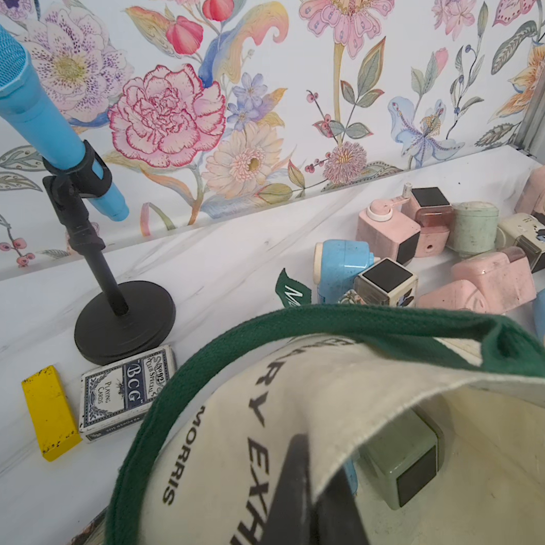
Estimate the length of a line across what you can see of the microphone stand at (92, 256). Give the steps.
Physical span ≈ 20.1 cm
Edges: (45, 160), (139, 352)
Span in the image = √((139 − 45)² + (352 − 160)²) = 214 px
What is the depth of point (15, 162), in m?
0.436
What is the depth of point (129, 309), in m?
0.416
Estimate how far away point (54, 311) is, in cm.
43.6
